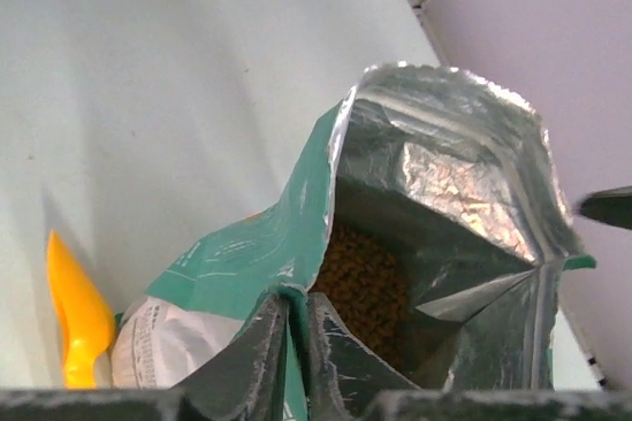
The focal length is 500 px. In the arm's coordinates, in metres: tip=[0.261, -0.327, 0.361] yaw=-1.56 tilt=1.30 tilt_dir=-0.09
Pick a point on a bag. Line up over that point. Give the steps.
Bag: pixel (421, 171)
Where the gripper would land: (164, 410)
Error right in the picture ≈ 0.063 m
Error up in the picture ≈ 0.070 m
Picture right, in the arm's axes = (cos(yaw), sin(yaw)) = (cos(-1.56), sin(-1.56)) = (0.011, -1.000)
Picture up, in the arm's axes = (-sin(yaw), cos(yaw)) = (1.000, 0.011)
Move = error right × picture right + error up × picture up = 0.063 × (0.011, -1.000) + 0.070 × (1.000, 0.011) = (0.071, -0.062) m
New position = tip + move = (0.261, -0.327) + (0.071, -0.062) = (0.332, -0.389) m
Distance to move = √(0.071² + (-0.062)²) = 0.094 m
Already lined up (within 0.02 m)? 0.094 ≥ 0.02, so no
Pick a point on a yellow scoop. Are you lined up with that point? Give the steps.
Yellow scoop: pixel (85, 319)
Where the gripper would land: (164, 410)
Error right in the picture ≈ -0.077 m
Error up in the picture ≈ 0.068 m
Picture right, in the arm's axes = (cos(yaw), sin(yaw)) = (cos(-1.56), sin(-1.56)) = (0.011, -1.000)
Picture up, in the arm's axes = (-sin(yaw), cos(yaw)) = (1.000, 0.011)
Move = error right × picture right + error up × picture up = -0.077 × (0.011, -1.000) + 0.068 × (1.000, 0.011) = (0.067, 0.078) m
New position = tip + move = (0.261, -0.327) + (0.067, 0.078) = (0.328, -0.249) m
Distance to move = √(0.067² + 0.078²) = 0.103 m
Lined up (within 0.02 m)? 0.103 ≥ 0.02, so no
